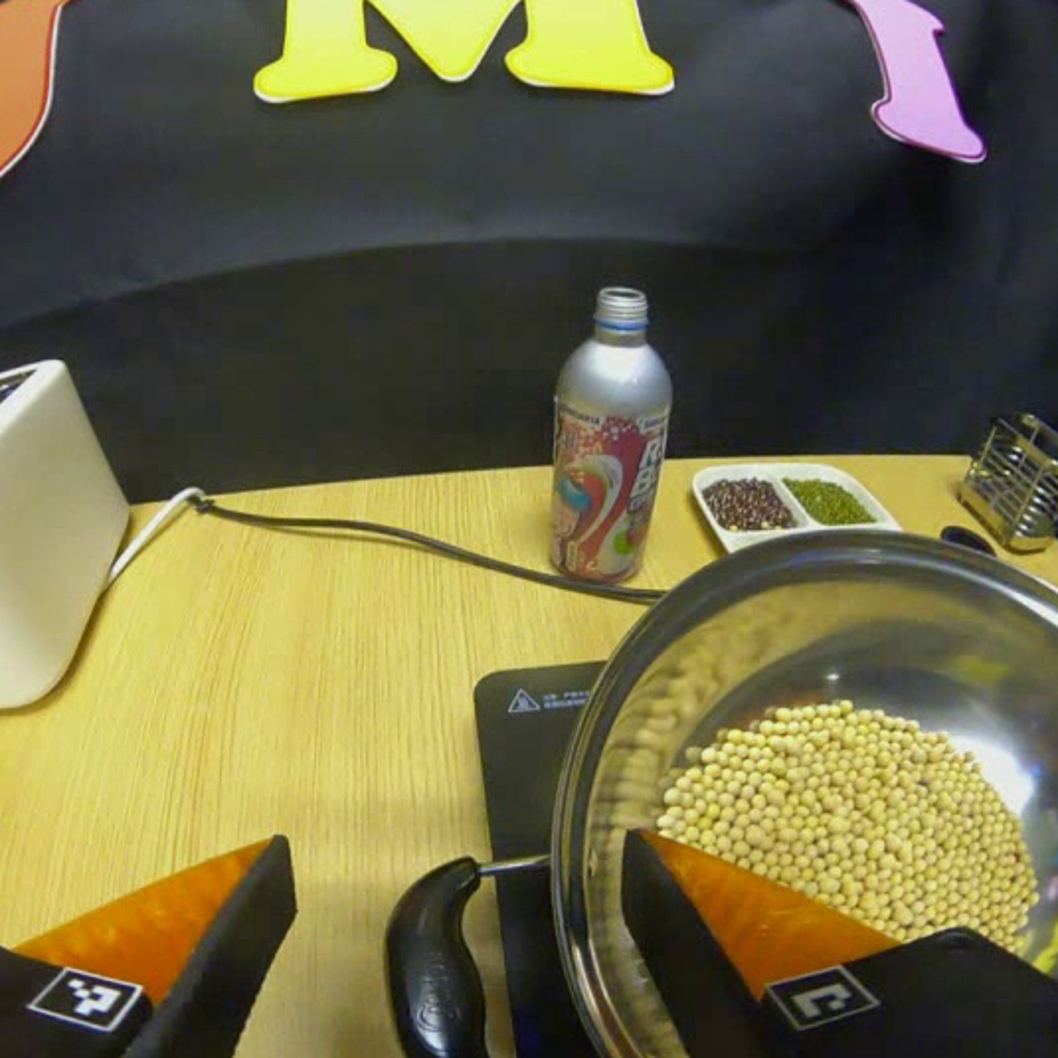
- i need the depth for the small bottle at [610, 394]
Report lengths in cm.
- 27 cm
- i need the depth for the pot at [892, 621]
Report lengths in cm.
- 22 cm
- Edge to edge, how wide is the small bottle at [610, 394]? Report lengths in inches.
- 2 in
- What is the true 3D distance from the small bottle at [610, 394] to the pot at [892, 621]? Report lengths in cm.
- 17 cm
